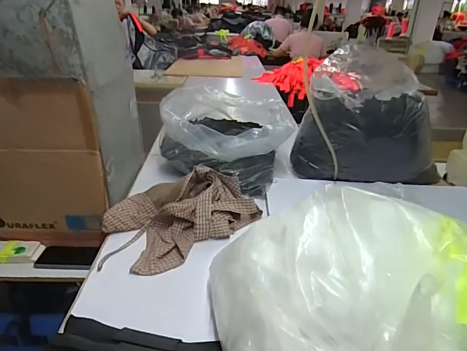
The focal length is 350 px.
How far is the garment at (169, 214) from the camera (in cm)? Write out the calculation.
Edge pixels: (96, 269), (244, 195)
True size ≈ 40.0 cm
Apparent size = √((244 − 96)² + (269 − 195)²) = 165 px
Distance from the camera = focal length × true size ÷ apparent size = 350 × 40.0 ÷ 165 = 84.8 cm
